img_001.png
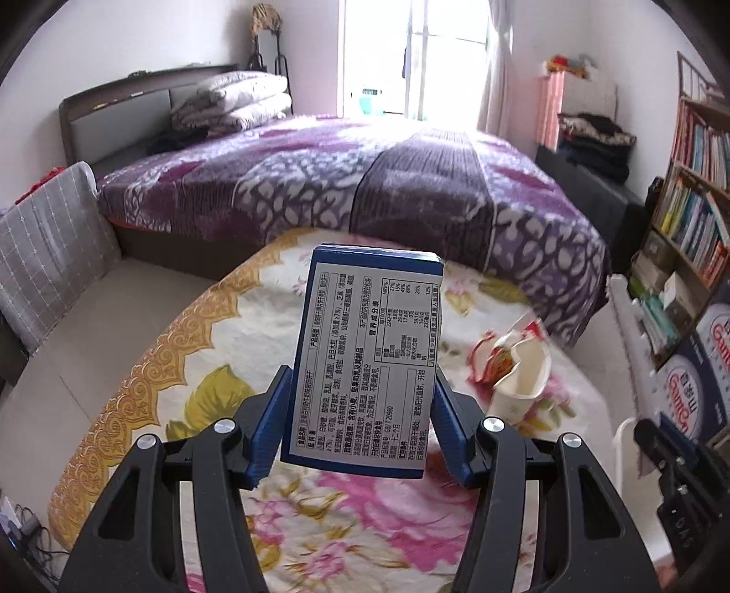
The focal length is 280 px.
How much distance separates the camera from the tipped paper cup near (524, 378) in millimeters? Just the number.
211
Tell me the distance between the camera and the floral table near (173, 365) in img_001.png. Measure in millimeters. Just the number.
291
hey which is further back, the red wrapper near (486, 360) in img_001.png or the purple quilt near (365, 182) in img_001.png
purple quilt
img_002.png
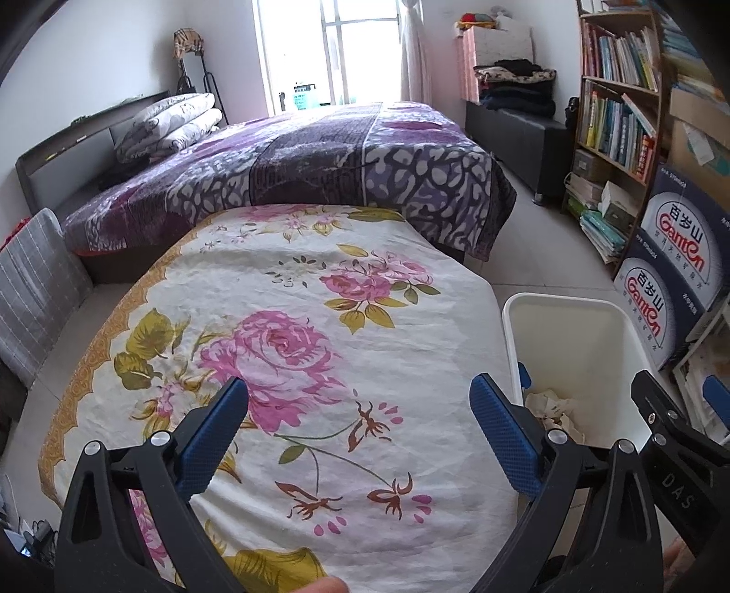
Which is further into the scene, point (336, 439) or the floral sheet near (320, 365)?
floral sheet near (320, 365)
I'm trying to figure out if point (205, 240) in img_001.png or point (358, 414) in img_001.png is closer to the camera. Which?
point (358, 414) in img_001.png
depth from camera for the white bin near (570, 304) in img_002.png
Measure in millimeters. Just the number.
300
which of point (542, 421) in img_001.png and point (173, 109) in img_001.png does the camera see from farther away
point (173, 109) in img_001.png
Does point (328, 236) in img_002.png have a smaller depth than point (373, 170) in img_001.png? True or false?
true
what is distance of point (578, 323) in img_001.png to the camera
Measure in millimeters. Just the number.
419
